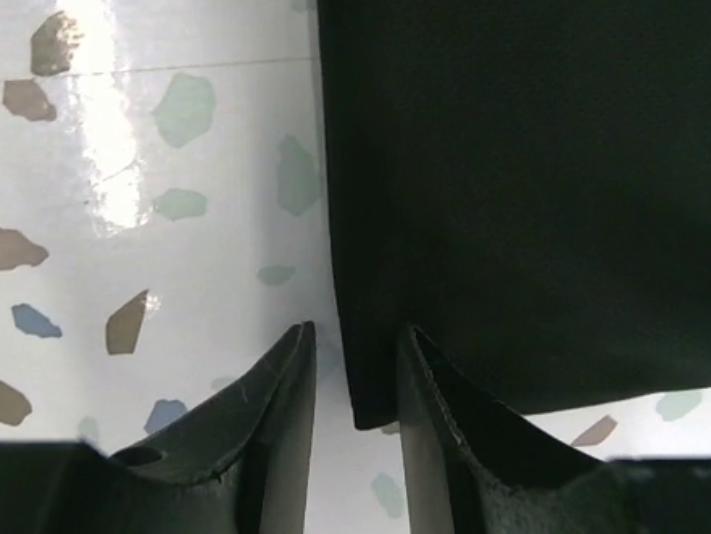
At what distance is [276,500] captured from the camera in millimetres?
88

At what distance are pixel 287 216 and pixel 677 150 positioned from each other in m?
0.09

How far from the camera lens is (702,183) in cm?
14.3

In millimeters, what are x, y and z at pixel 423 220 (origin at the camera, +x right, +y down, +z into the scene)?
(15, -10, 141)

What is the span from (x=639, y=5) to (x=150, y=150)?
104 millimetres

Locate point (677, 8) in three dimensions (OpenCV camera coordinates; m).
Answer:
(0.066, -0.053, 0.128)

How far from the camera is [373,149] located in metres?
0.13

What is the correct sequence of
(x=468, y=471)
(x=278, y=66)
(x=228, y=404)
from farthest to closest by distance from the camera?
(x=278, y=66)
(x=228, y=404)
(x=468, y=471)

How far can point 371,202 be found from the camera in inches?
5.45

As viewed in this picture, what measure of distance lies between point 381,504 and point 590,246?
89 mm

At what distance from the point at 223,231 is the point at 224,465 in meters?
0.07

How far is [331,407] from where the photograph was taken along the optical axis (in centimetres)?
16.0

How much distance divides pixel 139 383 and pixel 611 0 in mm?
134

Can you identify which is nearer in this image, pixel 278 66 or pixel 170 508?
pixel 170 508

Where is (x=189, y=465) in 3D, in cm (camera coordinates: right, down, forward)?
(-1.9, 2.2, 7.2)

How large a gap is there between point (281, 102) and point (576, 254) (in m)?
0.07

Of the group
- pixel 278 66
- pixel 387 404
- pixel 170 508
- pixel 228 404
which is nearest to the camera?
pixel 170 508

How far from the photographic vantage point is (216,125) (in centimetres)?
13.0

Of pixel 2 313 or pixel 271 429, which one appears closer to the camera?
pixel 271 429

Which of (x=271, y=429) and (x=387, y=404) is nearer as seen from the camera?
(x=271, y=429)

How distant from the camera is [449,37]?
0.13 meters

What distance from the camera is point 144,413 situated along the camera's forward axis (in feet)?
0.51

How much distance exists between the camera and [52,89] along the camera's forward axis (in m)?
0.12
